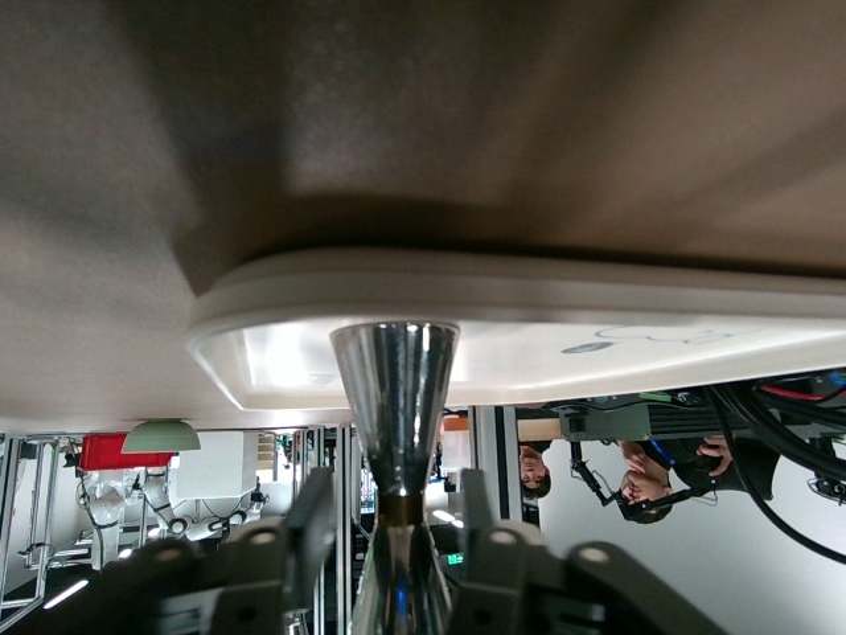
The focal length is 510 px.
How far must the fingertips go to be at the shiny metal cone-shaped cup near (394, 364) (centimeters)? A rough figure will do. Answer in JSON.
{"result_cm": 8}
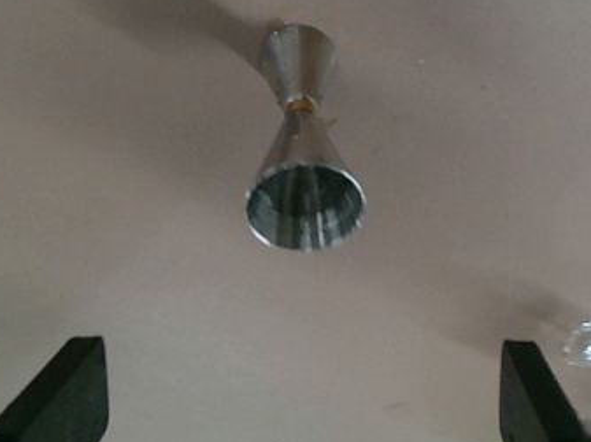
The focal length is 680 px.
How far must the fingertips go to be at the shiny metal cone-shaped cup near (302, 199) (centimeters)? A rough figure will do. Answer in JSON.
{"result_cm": 12}
